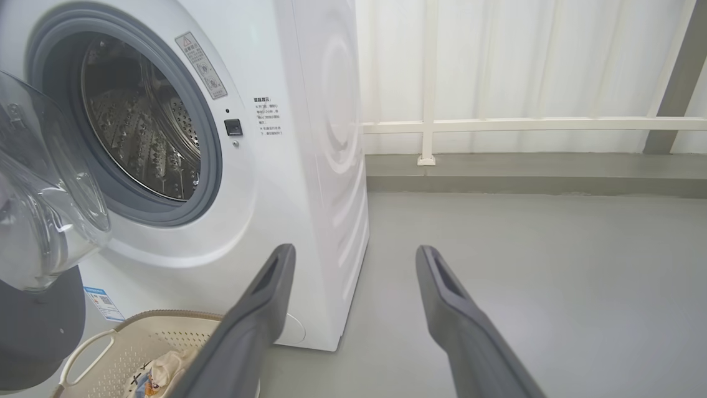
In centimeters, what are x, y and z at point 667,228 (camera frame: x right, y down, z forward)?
(94.0, 8.5, 89.6)

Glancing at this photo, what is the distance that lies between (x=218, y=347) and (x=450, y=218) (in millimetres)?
1048

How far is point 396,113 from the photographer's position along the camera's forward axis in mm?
1316

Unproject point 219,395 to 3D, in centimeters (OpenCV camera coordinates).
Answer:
(-2.7, 3.9, 5.6)

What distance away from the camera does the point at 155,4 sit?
0.37m

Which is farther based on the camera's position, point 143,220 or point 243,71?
point 143,220

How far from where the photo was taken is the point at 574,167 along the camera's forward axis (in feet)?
3.82

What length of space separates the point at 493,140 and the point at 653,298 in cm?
85.1

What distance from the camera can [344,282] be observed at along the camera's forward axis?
649 millimetres

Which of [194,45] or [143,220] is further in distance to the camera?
[143,220]

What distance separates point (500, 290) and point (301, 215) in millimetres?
558

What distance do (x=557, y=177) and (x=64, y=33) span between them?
132.9 centimetres

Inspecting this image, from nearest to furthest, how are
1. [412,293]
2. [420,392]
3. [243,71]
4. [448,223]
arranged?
[243,71]
[420,392]
[412,293]
[448,223]

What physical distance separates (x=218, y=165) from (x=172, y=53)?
15.2cm

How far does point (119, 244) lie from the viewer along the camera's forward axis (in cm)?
57.2

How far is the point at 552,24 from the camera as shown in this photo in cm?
107.2

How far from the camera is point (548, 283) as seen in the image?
741 mm

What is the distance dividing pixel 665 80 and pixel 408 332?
3.978 ft

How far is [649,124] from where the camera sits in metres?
1.10

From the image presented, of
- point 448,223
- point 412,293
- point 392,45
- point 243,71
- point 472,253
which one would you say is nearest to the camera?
point 243,71

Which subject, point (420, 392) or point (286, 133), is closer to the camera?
point (286, 133)

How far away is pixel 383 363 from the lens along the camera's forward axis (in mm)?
582

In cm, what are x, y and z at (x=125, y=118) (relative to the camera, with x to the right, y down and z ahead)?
(-48.9, -17.2, 65.2)
